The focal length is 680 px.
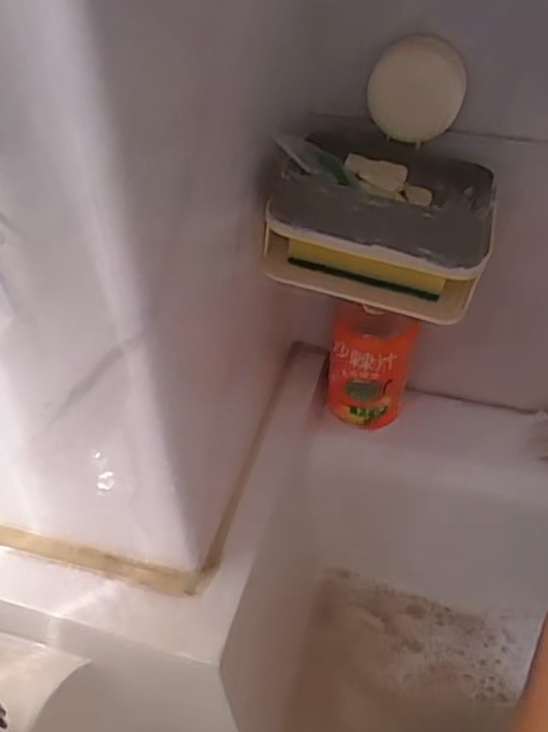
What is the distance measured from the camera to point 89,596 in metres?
0.424

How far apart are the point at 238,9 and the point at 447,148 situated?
0.515 feet

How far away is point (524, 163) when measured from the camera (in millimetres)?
411

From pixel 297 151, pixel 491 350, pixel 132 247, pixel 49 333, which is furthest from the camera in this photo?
pixel 491 350

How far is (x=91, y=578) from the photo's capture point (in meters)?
0.435

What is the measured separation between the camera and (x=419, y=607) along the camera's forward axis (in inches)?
23.58

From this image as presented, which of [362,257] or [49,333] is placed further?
[362,257]

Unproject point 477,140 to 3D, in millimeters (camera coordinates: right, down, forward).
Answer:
(123, -136, 412)

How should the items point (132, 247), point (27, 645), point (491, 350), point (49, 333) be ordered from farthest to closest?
1. point (491, 350)
2. point (27, 645)
3. point (49, 333)
4. point (132, 247)

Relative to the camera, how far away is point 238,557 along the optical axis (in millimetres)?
445

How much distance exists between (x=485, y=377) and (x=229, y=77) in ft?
0.997

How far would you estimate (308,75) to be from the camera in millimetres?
497

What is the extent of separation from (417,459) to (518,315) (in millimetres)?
135

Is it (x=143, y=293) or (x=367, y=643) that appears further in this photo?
(x=367, y=643)

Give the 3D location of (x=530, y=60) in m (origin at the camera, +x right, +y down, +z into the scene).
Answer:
(0.148, -0.176, 0.396)

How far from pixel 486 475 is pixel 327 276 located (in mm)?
219

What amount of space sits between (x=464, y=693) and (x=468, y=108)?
450 millimetres

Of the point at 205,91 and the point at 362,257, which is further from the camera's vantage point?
the point at 205,91

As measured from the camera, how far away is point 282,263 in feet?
1.421

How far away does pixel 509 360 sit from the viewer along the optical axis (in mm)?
527

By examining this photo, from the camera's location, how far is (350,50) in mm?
454

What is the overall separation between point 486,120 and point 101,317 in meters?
0.281

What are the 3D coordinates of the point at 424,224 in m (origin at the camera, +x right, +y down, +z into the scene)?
(0.080, -0.074, 0.360)
